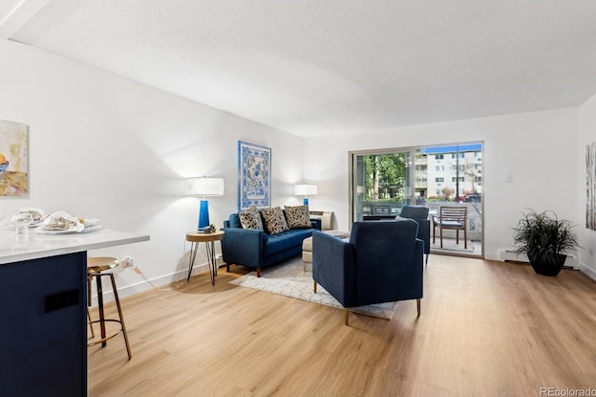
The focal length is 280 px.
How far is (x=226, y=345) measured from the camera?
2.09 metres

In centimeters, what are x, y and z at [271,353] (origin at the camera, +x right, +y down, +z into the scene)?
(-19, 111, 200)

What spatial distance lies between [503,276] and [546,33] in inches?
116

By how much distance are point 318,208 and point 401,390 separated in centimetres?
475

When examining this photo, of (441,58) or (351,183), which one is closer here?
(441,58)

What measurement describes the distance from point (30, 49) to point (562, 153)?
6.66 meters

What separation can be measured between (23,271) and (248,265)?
8.86ft

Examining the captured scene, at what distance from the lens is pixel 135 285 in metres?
3.11

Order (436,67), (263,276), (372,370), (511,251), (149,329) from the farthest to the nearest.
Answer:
1. (511,251)
2. (263,276)
3. (436,67)
4. (149,329)
5. (372,370)

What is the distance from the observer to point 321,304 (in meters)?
2.84

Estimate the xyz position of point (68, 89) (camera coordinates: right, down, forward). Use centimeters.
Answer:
(-219, -104, 262)

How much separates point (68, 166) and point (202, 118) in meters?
1.81

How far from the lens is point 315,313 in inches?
104

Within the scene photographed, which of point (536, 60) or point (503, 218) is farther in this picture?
point (503, 218)

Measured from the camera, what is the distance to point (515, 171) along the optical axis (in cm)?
452

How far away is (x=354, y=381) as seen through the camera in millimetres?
1703

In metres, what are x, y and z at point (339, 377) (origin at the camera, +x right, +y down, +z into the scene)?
(0.26, 1.11, 1.74)

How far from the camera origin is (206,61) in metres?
2.68

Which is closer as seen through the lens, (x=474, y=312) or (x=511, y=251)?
(x=474, y=312)

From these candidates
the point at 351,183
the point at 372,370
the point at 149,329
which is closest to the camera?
the point at 372,370

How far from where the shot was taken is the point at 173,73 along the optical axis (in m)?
2.93

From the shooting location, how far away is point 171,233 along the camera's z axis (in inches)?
140

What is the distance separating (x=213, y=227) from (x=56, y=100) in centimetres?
203
